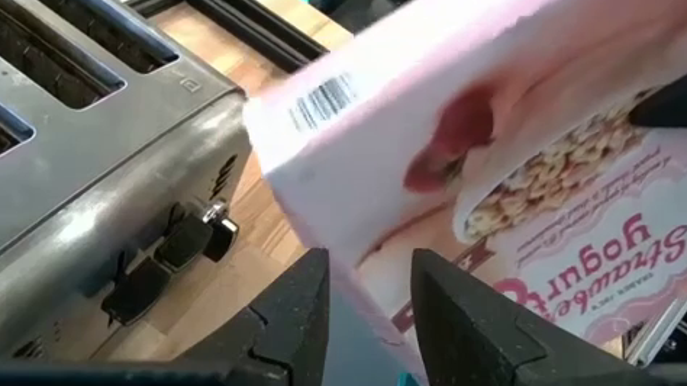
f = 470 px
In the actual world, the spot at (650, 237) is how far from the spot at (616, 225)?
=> Roughly 3.0 cm.
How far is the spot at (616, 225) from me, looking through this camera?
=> Roughly 26.5 cm.
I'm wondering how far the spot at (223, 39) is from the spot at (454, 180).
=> Roughly 51.8 cm.
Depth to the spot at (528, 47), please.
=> Roughly 17.1 cm.
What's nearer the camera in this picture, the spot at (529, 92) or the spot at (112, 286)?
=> The spot at (529, 92).
